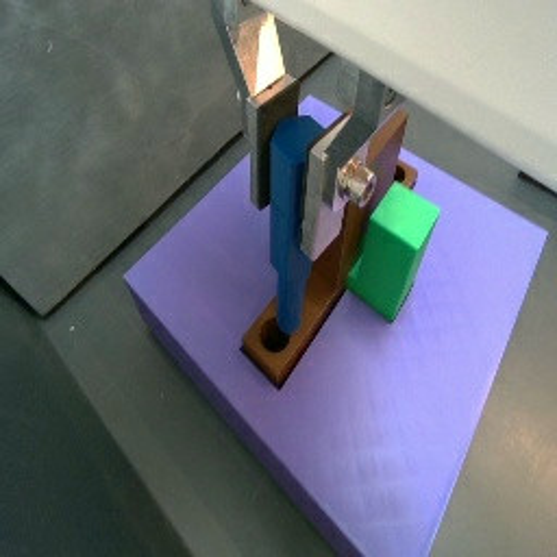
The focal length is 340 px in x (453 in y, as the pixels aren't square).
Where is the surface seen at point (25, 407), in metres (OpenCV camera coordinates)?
(-0.142, 0.055, 0.193)

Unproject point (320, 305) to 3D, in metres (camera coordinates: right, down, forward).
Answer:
(0.032, 0.012, 0.221)

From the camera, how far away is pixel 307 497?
18.7cm

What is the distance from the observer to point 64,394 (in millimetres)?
241

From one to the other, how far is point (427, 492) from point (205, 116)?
13.36 inches

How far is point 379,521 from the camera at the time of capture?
0.567ft

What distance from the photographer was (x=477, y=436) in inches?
9.56

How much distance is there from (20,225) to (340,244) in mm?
272

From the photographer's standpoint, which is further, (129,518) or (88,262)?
(88,262)

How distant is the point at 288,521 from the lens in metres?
0.222

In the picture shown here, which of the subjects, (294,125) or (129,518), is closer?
(294,125)

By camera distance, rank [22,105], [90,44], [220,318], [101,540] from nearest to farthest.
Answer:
[101,540]
[220,318]
[22,105]
[90,44]

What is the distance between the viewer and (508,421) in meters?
0.247

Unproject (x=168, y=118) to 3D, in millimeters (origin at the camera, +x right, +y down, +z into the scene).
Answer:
(-109, -129, 358)

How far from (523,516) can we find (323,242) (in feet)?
0.675

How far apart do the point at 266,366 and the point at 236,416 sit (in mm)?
32

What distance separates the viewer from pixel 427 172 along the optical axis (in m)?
0.292

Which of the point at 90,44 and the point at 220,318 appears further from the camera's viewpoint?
the point at 90,44

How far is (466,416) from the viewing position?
0.196 metres

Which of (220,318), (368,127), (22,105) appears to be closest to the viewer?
(368,127)

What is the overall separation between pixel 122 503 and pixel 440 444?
186 mm

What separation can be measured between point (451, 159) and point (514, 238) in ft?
0.487

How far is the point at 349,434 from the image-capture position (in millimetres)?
194
